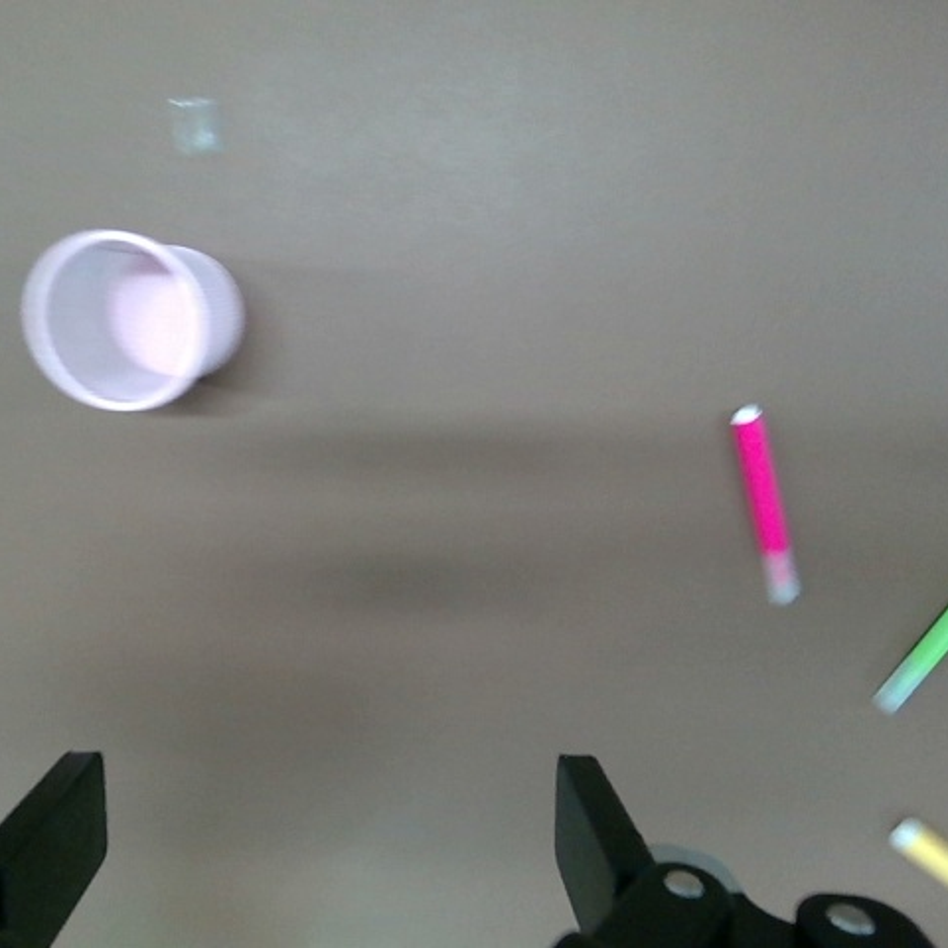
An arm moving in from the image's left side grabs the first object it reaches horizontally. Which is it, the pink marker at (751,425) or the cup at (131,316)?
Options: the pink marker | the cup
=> the cup
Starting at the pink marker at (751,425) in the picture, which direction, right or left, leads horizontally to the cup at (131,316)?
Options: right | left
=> left
